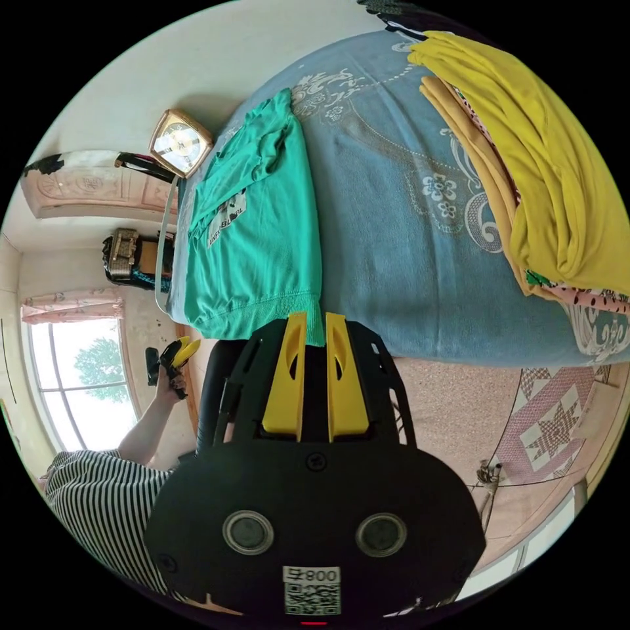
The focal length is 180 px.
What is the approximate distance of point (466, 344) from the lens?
0.145m

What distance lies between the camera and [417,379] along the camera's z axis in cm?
68.8

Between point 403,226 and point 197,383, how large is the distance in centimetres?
322.5

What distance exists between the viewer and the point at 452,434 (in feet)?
1.865

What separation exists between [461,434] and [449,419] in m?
0.100

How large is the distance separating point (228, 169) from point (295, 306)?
0.514 m

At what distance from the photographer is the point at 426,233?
159 mm

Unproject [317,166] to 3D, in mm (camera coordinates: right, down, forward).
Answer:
(-2, -251, 241)

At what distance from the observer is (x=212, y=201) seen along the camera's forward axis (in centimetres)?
43.8

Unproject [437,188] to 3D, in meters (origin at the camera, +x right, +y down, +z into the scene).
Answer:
(0.129, -0.143, 0.144)

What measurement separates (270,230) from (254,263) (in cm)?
6.9

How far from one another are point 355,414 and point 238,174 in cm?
57.1

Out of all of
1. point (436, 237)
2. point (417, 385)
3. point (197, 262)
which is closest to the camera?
point (436, 237)

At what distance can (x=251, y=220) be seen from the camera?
34.7 centimetres

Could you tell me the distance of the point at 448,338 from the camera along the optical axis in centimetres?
15.6

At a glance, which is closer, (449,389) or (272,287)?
(272,287)

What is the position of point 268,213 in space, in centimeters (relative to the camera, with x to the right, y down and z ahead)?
(-9.7, -20.4, 31.2)

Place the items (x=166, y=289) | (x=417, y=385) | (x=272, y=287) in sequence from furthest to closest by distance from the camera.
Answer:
(x=166, y=289) → (x=417, y=385) → (x=272, y=287)

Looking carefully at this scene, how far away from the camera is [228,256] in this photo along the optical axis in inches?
15.86

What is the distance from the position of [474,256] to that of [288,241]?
0.837 feet

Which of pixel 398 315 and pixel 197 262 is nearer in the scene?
pixel 398 315

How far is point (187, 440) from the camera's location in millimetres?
2553
